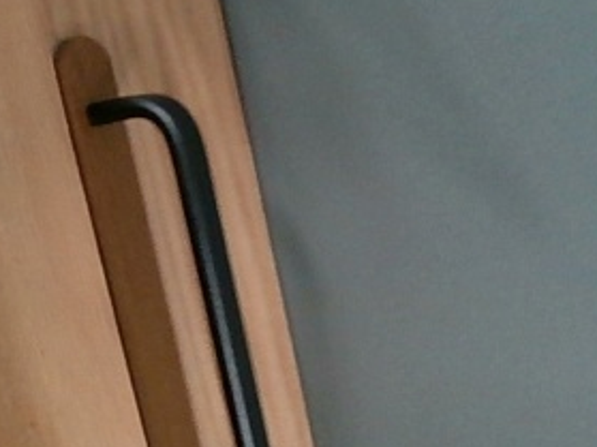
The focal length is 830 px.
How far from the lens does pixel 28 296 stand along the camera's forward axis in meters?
0.200

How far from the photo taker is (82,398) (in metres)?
0.214

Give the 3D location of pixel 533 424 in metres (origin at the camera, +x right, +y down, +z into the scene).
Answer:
(0.102, 0.088, 0.367)

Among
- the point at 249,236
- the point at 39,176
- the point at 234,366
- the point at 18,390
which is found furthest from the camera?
the point at 249,236

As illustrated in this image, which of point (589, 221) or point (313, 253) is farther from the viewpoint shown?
point (313, 253)

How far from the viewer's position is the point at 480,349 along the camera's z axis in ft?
1.207

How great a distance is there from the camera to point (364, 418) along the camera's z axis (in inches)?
15.44

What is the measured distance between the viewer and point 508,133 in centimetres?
34.6

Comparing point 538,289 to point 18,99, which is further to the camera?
point 538,289

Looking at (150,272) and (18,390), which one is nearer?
(18,390)

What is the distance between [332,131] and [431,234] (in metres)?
0.062

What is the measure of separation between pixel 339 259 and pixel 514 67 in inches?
4.38

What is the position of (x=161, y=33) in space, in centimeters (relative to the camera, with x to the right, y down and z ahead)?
(-5.2, -7.2, 31.2)

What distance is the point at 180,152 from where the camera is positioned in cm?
24.0

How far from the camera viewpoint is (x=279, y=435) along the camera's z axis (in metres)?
0.364

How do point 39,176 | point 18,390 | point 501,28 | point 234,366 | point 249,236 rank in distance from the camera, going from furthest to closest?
point 249,236 > point 501,28 > point 234,366 > point 39,176 > point 18,390

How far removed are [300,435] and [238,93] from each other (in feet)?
0.532

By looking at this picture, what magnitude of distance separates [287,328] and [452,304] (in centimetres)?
7.8

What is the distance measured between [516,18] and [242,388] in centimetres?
18.5

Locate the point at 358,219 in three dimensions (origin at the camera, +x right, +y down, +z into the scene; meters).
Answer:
(0.026, -0.002, 0.373)

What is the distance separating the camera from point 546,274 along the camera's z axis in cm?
35.3

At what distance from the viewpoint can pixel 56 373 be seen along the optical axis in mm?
206

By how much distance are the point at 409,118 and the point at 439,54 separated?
2.9 centimetres
